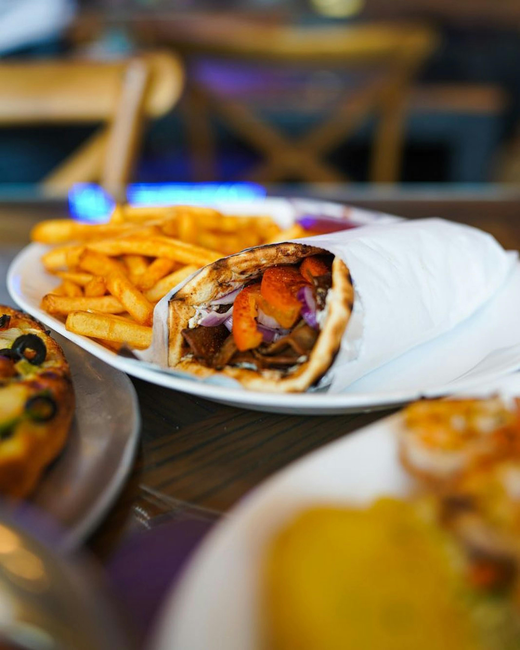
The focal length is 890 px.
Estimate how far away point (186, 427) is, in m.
0.35
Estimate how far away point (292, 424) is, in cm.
35.1
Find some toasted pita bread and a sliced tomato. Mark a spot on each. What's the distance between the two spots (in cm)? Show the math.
Toasted pita bread: at (242, 275), depth ~ 39.9 cm
Sliced tomato: at (246, 318), depth ~ 38.2 cm
Gap in the image plane ~ 2.0 cm
Depth gap = 39.9 - 38.2 = 1.7 cm
Distance = sqrt(gap in the image plane**2 + depth gap**2) = sqrt(2.0**2 + 1.7**2) = 2.6 cm
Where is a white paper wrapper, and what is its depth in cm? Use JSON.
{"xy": [396, 288], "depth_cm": 38.0}
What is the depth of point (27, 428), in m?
0.31
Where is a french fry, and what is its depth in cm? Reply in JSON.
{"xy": [157, 249], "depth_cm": 44.4}
